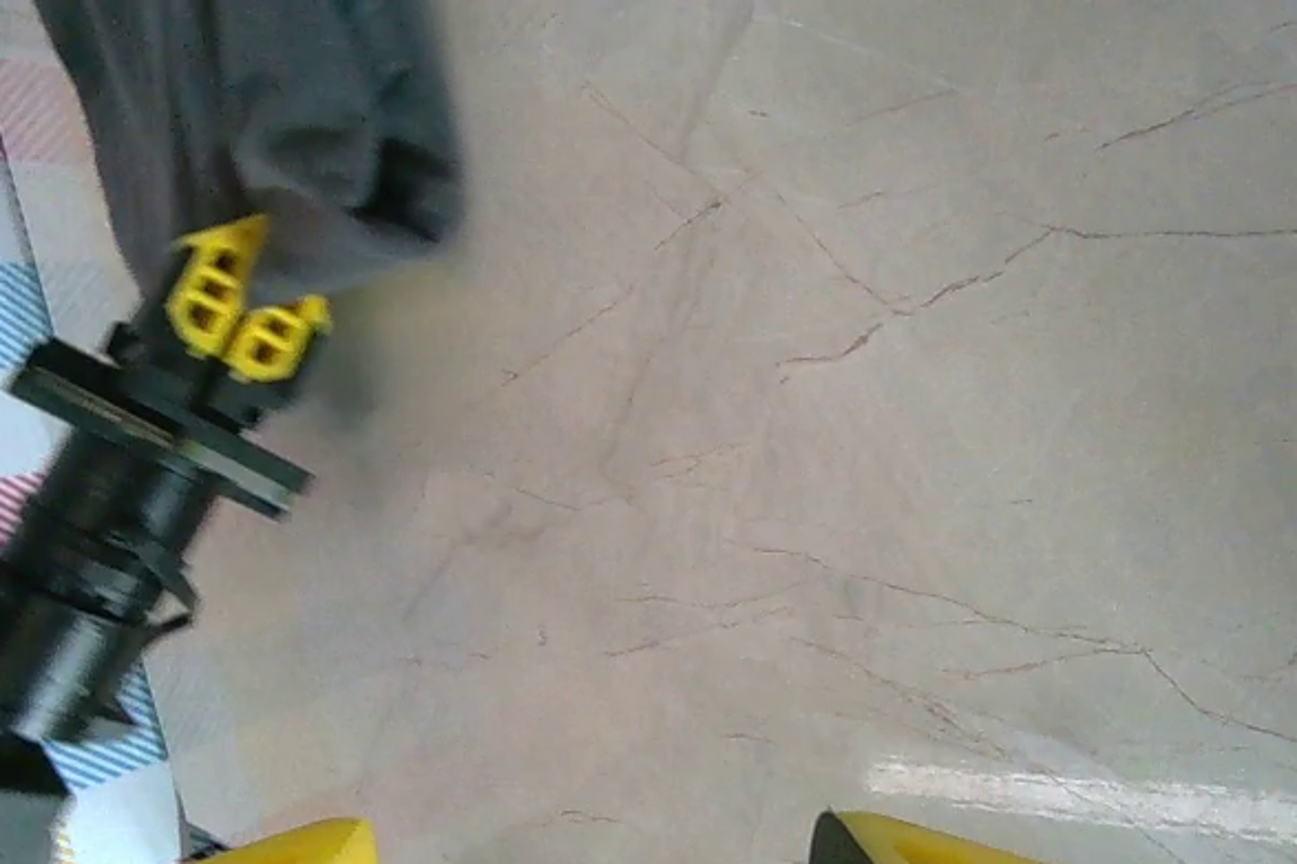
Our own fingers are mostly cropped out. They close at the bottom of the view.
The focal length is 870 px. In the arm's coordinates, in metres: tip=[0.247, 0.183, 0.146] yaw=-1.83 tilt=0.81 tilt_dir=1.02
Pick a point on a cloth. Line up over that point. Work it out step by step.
Cloth: pixel (297, 111)
Going straight down, the gripper lands at: (1038, 581)
Gap right in the picture: about -0.226 m
Gap up in the picture: about 0.123 m
Picture right, in the arm's axes = (cos(yaw), sin(yaw)) = (cos(-1.83), sin(-1.83)) = (-0.256, -0.967)
Picture up, in the arm's axes = (-sin(yaw), cos(yaw)) = (0.967, -0.256)
Move = gap right * picture right + gap up * picture up = -0.226 * (-0.256, -0.967) + 0.123 * (0.967, -0.256) = (0.177, 0.187) m
New position = tip + move = (0.247, 0.183) + (0.177, 0.187) = (0.424, 0.370) m
Length of the move = sqrt(0.177^2 + 0.187^2) = 0.257 m
Lined up before the move (within 0.02 m)? 0.257 >= 0.02, so no
